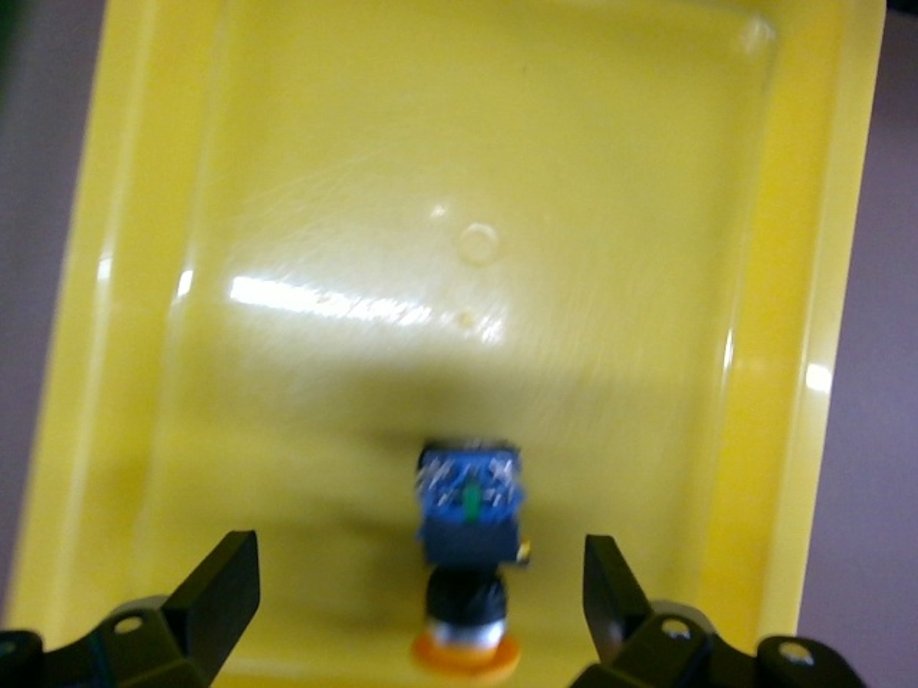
Question: From fingertips to the yellow-capped button seen at <469, 535>, what's the distance? Report lengths in inches.
Answer: 1.0 inches

